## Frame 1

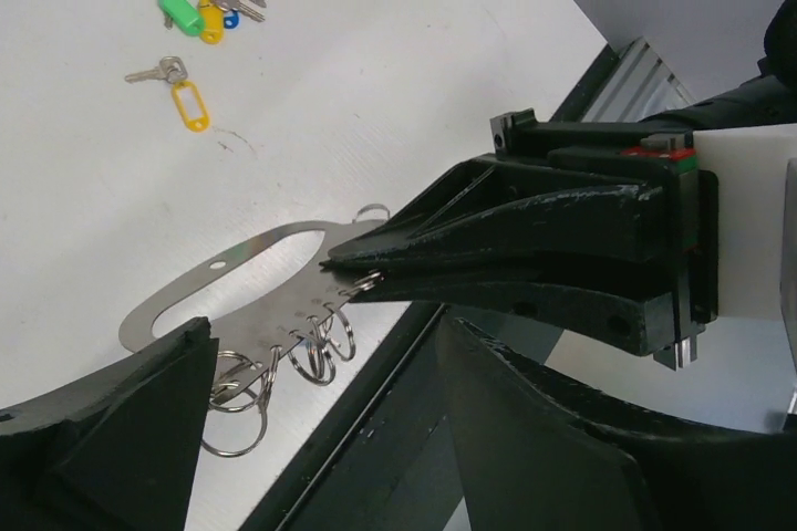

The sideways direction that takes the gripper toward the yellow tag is left.
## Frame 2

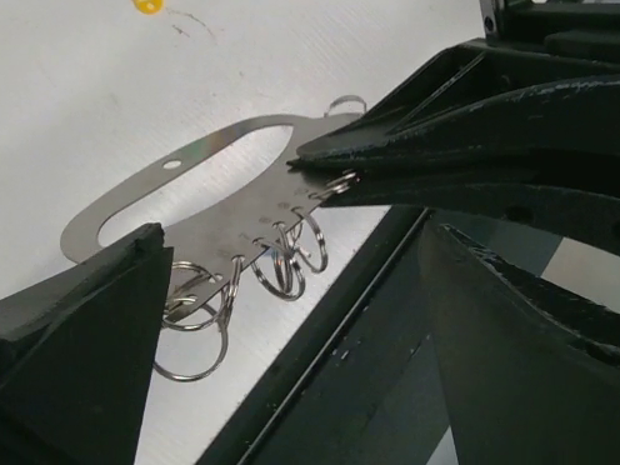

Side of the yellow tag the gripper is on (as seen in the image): right
